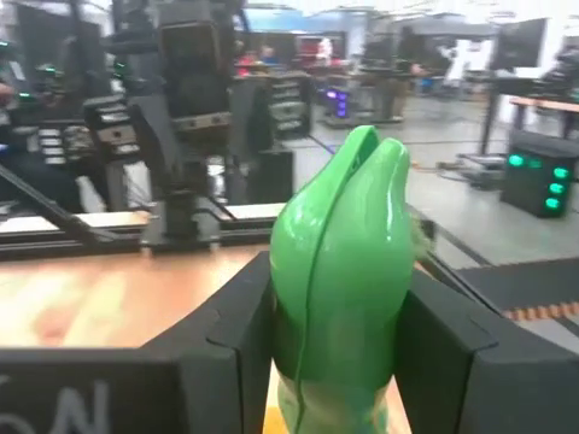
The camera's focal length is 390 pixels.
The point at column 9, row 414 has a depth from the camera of 35 mm.
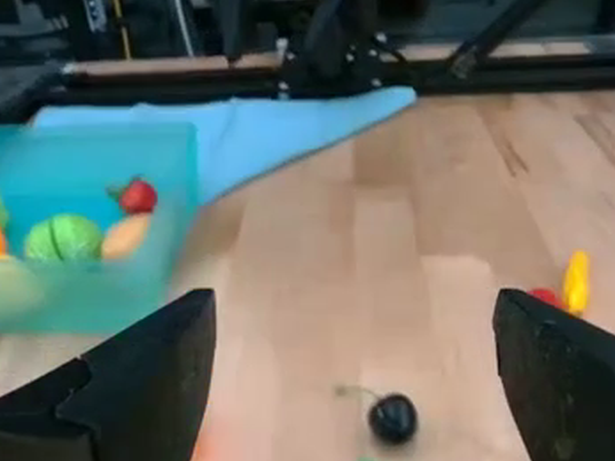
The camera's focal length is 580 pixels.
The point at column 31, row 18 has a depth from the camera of 2609 mm.
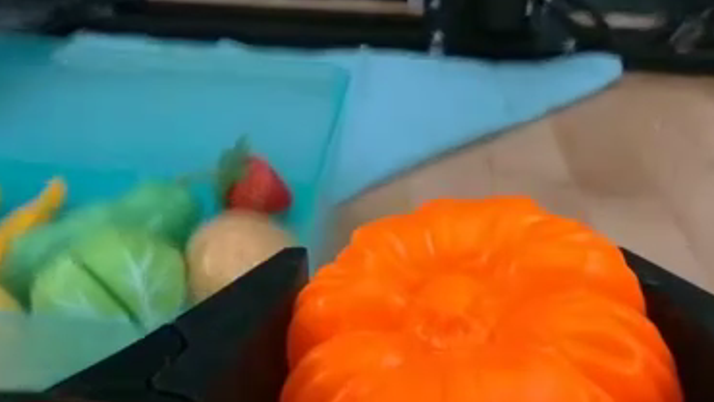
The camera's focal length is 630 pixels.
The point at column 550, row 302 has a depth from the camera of 73 mm.
